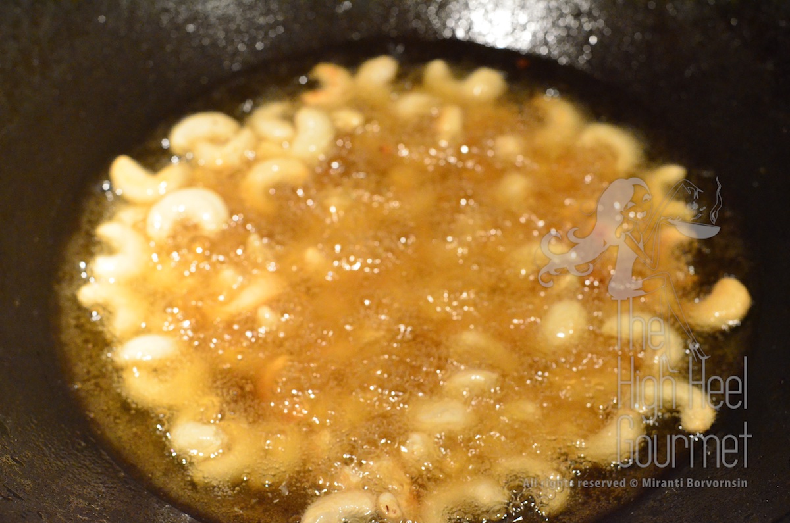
The spot at <293, 57> and the spot at <166, 343> differ in depth, and the closer of them is the spot at <166, 343>.
The pale cashew nut seen at <188, 212> sits 38.7 centimetres from the camera.
The estimated depth of the spot at <500, 307> from the camera is 37.6 centimetres.
By my estimate, the spot at <210, 14> is 43.8 centimetres from the camera.
A string stretched from the spot at <500, 307> to the pale cashew nut seen at <188, 212> would measure 10.6 centimetres.
